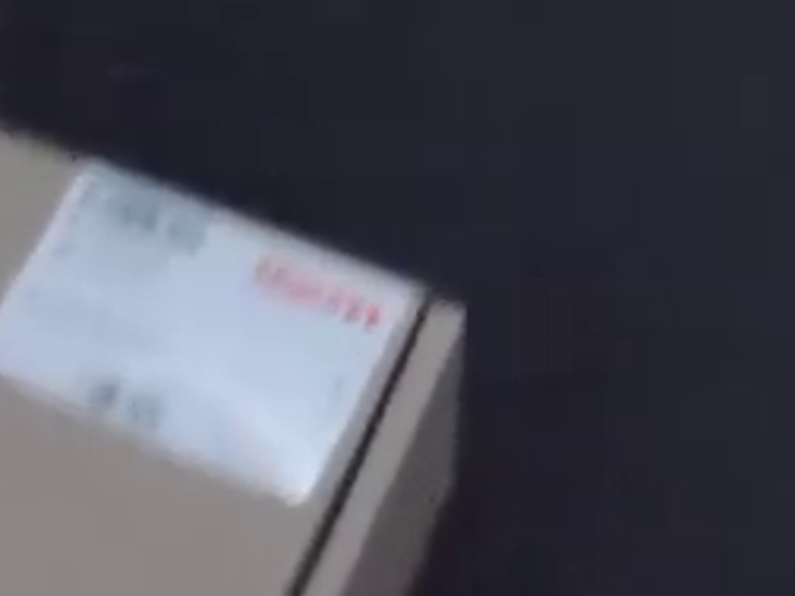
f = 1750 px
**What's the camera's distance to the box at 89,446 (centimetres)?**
30.7

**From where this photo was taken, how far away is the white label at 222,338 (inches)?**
12.4

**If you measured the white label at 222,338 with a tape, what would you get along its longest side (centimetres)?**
6.8

